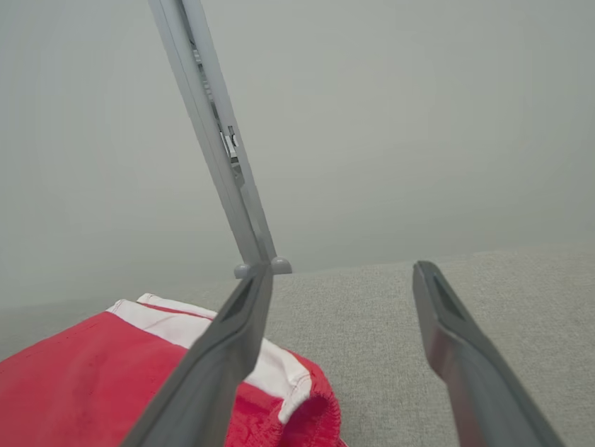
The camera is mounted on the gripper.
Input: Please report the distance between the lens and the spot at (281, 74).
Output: 55.8 cm
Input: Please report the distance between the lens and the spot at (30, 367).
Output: 29.6 cm
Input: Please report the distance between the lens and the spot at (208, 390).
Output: 6.8 cm
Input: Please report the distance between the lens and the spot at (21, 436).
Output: 23.0 cm
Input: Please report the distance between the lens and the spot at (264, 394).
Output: 18.9 cm
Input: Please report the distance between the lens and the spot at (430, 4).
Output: 47.4 cm
